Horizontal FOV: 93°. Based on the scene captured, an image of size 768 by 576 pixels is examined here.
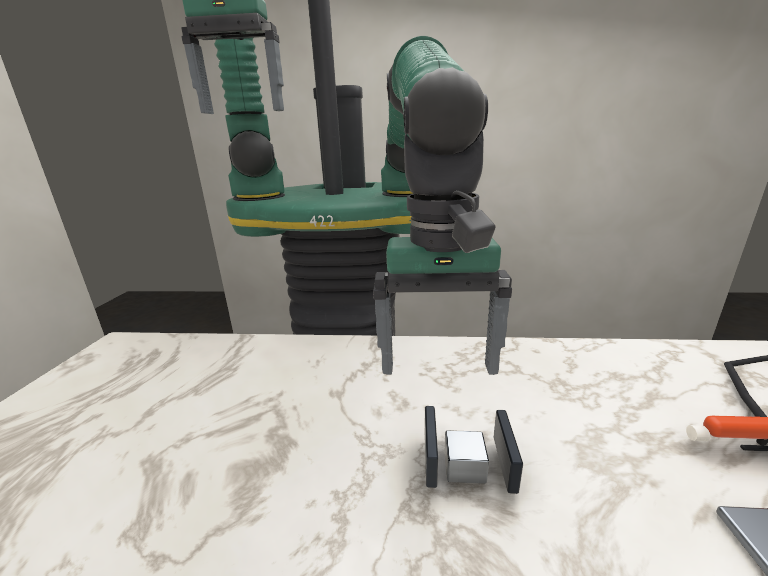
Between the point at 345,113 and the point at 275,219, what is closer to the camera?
the point at 275,219

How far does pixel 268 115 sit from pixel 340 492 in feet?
6.404

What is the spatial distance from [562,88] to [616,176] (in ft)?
1.749

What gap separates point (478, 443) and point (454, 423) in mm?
90

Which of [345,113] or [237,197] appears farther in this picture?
[345,113]

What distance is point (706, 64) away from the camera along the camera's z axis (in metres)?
1.676

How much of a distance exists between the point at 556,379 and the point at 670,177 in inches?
72.55

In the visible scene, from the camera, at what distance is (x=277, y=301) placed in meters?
2.335

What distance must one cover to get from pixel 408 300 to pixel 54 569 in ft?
6.405

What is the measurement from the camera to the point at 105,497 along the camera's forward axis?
1.495 feet

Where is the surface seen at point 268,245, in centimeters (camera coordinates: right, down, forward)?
(-69.7, -25.7, 219.4)

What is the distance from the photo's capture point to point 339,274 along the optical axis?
3.221ft

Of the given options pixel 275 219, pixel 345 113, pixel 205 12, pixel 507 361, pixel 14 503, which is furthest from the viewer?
pixel 345 113

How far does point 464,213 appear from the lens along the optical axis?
28.6 centimetres

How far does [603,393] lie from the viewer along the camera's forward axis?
0.605 meters

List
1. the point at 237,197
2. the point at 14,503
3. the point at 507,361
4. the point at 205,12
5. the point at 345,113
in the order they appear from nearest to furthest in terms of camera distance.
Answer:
the point at 14,503 < the point at 205,12 < the point at 507,361 < the point at 237,197 < the point at 345,113

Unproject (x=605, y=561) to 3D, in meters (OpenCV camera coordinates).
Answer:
(0.225, 0.278, 0.369)

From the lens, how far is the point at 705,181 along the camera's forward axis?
1.862 metres

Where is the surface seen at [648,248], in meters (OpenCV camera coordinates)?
(1.465, -0.219, 2.013)

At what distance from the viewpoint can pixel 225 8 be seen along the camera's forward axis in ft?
1.738

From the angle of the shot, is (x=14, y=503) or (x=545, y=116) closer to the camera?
(x=14, y=503)

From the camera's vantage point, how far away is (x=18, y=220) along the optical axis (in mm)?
1176

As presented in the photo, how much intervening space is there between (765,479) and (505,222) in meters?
1.700
